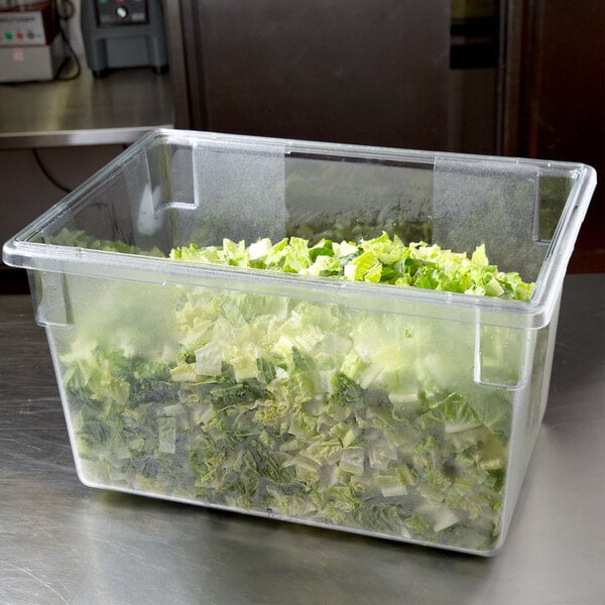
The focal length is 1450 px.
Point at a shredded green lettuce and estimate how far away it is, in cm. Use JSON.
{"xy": [305, 395], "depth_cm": 178.5}
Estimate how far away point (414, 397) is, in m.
1.754
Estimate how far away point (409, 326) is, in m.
1.740
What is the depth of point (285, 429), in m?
1.815
